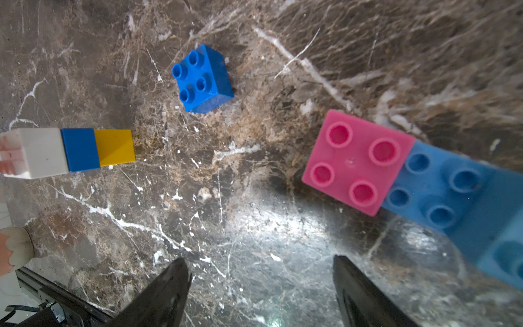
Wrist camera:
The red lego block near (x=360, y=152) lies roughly 71 mm from the fingertips.
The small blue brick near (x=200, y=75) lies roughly 115 mm from the fingertips.
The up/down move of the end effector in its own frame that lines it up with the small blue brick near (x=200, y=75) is 82 mm up.
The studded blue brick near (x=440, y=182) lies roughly 89 mm from the fingertips.
